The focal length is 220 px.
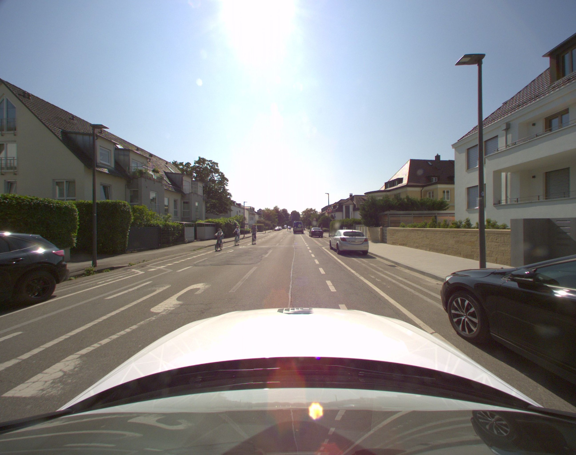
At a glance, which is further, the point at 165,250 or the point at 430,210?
the point at 430,210

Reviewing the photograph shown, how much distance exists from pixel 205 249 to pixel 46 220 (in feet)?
27.0

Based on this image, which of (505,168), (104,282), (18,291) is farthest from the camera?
(505,168)

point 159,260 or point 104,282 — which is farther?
point 159,260

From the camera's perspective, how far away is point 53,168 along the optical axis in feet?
52.7

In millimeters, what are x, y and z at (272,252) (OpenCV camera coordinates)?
(-1165, 1528, 12659)

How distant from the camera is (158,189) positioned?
2221cm

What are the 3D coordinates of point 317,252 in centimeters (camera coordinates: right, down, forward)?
(148, 150, 1234)

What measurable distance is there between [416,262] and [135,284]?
9.77 m

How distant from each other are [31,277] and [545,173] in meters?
21.3

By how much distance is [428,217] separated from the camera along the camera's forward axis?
61.9ft

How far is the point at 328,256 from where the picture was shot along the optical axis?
35.8ft

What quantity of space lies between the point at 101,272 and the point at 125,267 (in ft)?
3.32

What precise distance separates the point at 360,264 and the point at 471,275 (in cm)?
572

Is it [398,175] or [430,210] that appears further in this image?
[398,175]

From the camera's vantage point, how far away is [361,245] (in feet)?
37.9

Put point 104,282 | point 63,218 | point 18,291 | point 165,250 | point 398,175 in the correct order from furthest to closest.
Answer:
point 398,175
point 165,250
point 63,218
point 104,282
point 18,291

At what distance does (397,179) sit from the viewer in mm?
34395

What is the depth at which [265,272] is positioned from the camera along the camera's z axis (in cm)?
725

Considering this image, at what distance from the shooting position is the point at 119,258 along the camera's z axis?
11.4m

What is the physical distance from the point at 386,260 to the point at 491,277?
25.3 ft

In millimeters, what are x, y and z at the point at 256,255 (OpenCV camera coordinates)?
(-1886, 1548, 11396)

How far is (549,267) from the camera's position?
7.06ft
